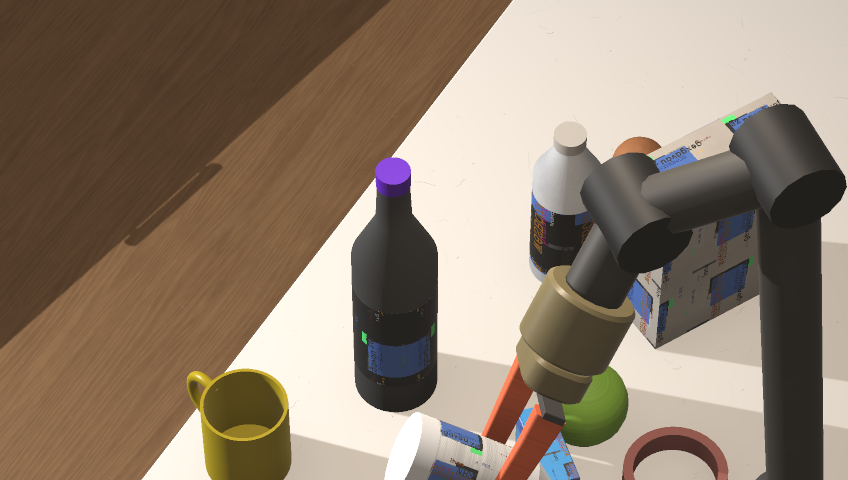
Measured from the camera, the closer of point x=205, y=384 and point x=711, y=169 is point x=711, y=169.
The camera is separated from the mug located at x=243, y=424 by 2.91 metres.
Point x=308, y=271 sits 3.03 metres from the camera.
Of point x=754, y=201 and the bottle located at x=560, y=200, the more distant from the viewpoint is the bottle located at x=560, y=200.
